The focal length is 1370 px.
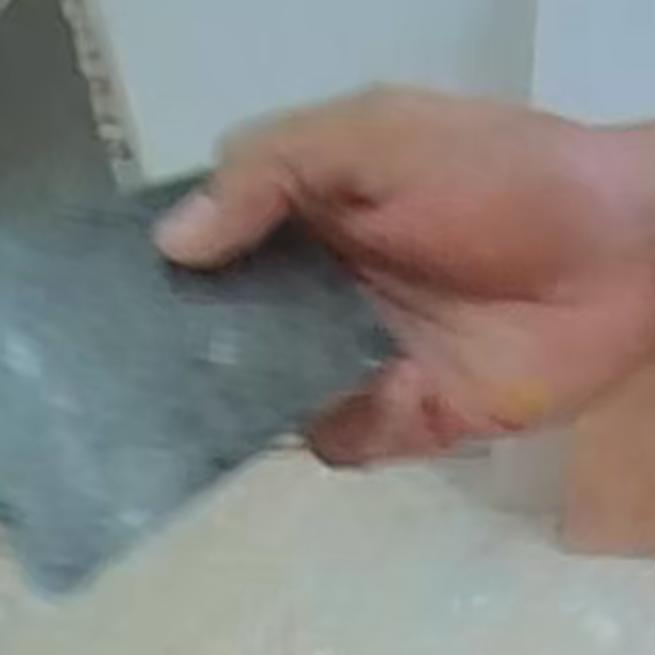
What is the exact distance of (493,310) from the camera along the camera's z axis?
0.346m

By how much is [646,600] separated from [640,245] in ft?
4.177

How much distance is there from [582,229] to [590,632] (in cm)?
127.4

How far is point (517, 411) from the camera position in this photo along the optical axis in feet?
1.146

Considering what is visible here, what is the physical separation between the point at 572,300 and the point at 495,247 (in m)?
0.026

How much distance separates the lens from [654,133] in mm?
340

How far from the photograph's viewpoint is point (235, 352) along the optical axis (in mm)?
314

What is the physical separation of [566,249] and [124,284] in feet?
0.347

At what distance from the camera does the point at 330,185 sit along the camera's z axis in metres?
0.329

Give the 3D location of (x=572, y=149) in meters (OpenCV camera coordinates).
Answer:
(0.059, -0.043, 0.328)

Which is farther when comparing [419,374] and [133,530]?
[419,374]

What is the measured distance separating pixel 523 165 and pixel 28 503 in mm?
135

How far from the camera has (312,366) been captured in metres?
0.311

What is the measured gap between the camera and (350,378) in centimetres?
31.0

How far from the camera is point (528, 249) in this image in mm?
327

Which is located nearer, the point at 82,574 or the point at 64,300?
the point at 82,574

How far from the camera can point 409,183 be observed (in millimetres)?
323

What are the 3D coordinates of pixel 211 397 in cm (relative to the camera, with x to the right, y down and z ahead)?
(-2.6, 1.6, 30.5)

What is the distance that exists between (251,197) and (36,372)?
0.063m

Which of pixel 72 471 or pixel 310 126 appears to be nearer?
pixel 72 471

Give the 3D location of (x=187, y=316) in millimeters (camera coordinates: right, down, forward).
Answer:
(-32, -2, 320)
